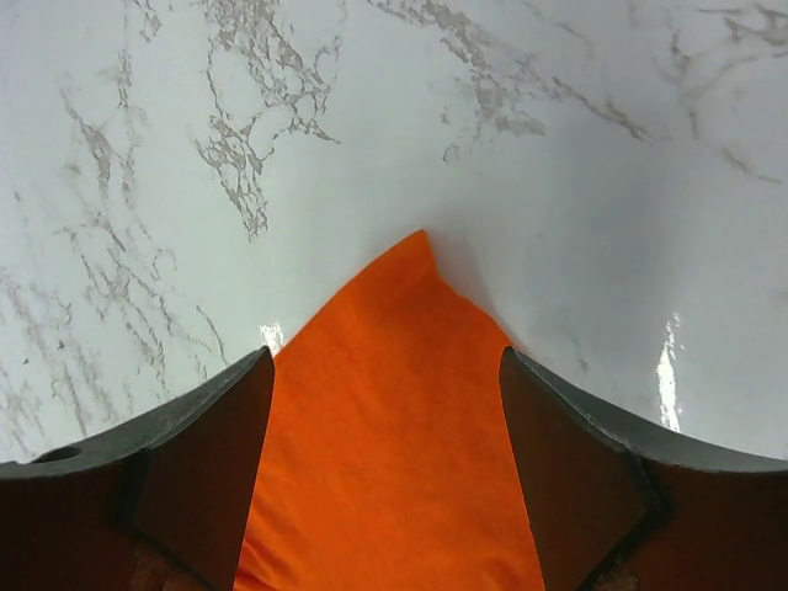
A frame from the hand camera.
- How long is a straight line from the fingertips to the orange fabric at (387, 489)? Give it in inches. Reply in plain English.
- The separation between the fingertips and the orange fabric measures 2.9 inches.
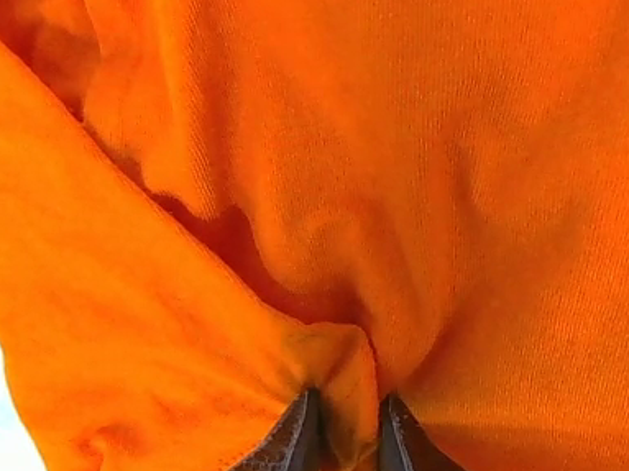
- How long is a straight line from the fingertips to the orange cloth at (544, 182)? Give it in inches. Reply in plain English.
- The separation between the fingertips and the orange cloth measures 2.6 inches.
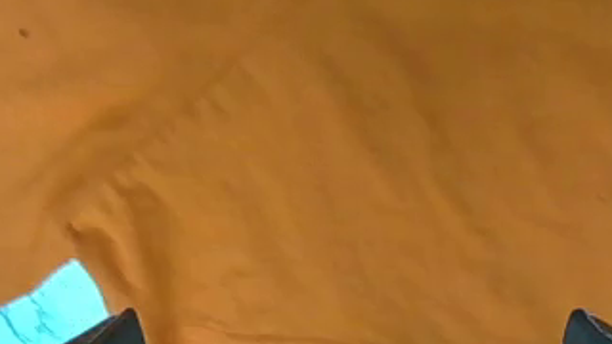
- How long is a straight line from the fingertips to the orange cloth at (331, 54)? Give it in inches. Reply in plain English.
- The separation between the fingertips and the orange cloth measures 3.2 inches.
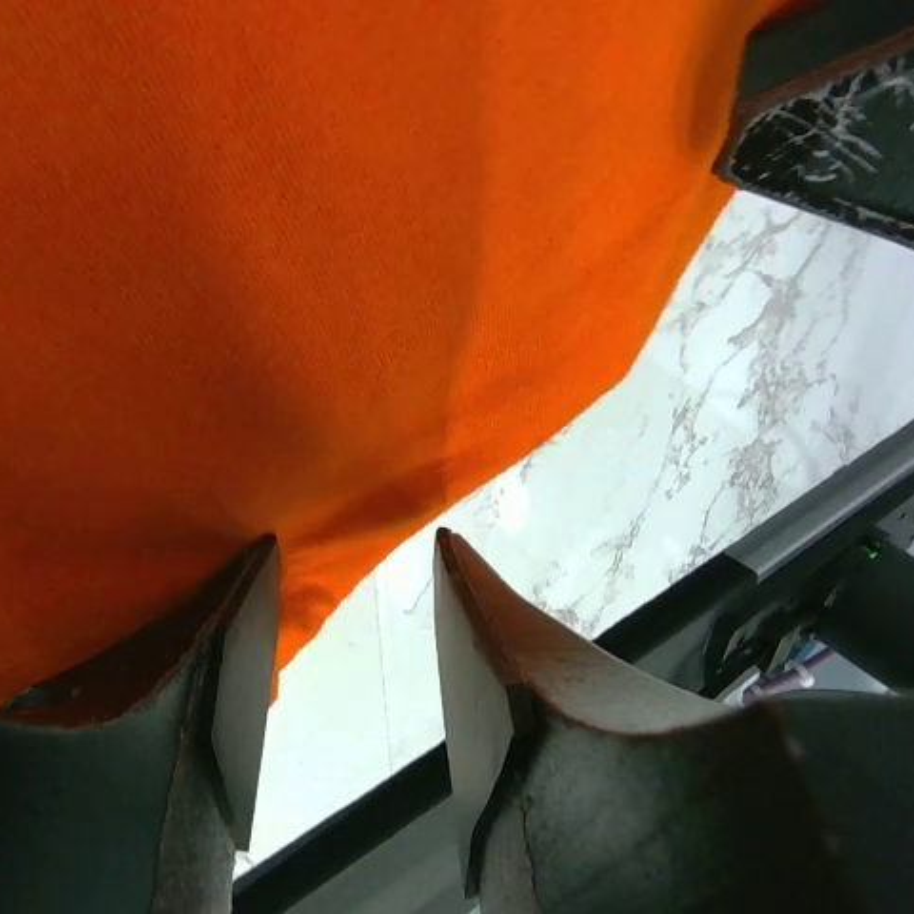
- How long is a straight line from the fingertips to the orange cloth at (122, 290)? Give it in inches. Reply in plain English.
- The separation between the fingertips and the orange cloth measures 2.7 inches.
